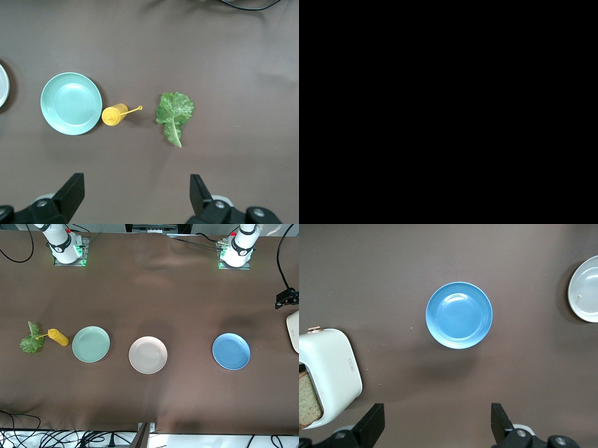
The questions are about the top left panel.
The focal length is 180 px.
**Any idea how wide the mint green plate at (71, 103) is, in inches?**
7.8 inches

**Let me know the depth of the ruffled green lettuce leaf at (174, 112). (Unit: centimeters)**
56.9 centimeters

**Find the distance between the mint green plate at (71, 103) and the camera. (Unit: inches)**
23.2 inches

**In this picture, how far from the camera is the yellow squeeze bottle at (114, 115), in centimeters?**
44.3 centimeters

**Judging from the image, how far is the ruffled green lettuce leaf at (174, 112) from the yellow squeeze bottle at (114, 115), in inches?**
8.1 inches

